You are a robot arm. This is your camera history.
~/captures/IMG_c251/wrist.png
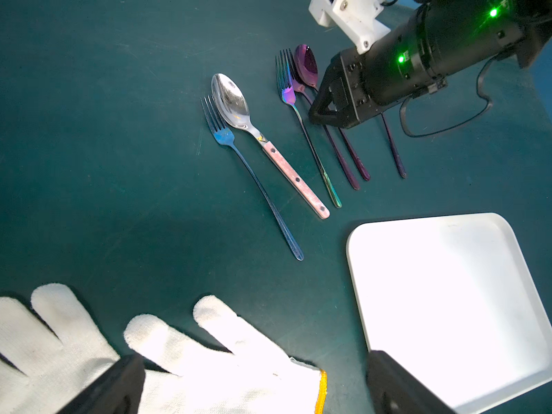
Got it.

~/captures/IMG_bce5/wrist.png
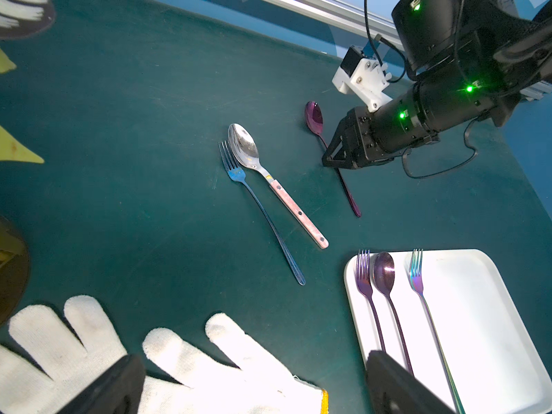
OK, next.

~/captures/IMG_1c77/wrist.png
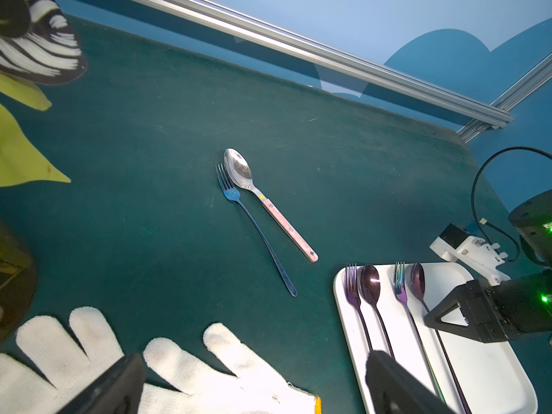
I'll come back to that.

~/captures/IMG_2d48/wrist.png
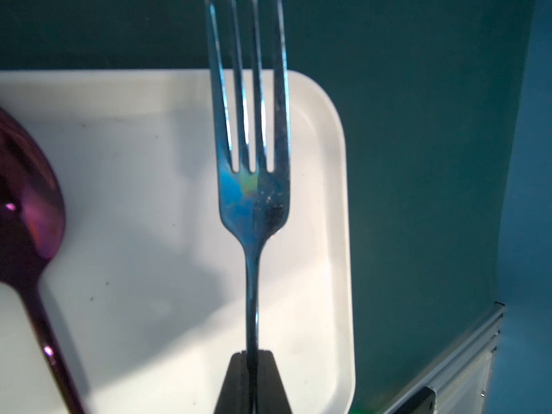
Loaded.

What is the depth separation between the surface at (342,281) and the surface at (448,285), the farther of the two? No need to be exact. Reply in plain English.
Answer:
Estimated 11 centimeters.
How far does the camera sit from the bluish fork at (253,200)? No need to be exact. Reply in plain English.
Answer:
Around 8 centimeters.
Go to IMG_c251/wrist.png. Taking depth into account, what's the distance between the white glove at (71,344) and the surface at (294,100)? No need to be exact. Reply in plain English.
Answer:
They're about 35 centimeters apart.
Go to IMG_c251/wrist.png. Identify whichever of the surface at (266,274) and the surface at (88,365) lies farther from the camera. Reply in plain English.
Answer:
The surface at (266,274), I'd say.
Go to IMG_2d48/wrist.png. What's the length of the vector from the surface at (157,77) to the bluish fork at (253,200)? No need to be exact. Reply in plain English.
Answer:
Approximately 6 centimeters.
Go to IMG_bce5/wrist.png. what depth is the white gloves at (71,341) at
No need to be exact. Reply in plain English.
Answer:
It's about 18 centimeters away.
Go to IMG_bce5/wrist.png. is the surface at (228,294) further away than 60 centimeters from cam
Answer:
no
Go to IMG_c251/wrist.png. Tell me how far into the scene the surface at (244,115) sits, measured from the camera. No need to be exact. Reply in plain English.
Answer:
I'd estimate 29 centimeters.
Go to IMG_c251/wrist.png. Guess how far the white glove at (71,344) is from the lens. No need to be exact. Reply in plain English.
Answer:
Its depth is about 17 centimeters.
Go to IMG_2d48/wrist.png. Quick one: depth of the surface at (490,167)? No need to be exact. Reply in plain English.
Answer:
It's roughly 29 centimeters from the lens.
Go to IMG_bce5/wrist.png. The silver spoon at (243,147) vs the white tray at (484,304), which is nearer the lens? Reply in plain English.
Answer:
I'd say the silver spoon.
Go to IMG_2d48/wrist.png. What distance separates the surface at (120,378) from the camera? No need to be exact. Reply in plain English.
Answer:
9 centimeters, roughly.
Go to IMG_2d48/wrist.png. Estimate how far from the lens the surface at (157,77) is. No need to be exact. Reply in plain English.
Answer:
9 centimeters, roughly.
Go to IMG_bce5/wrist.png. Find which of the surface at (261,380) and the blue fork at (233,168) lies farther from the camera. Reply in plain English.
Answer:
The blue fork at (233,168), by depth.
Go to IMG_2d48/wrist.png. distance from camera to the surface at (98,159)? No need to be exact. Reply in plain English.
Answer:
8 centimeters from the camera.
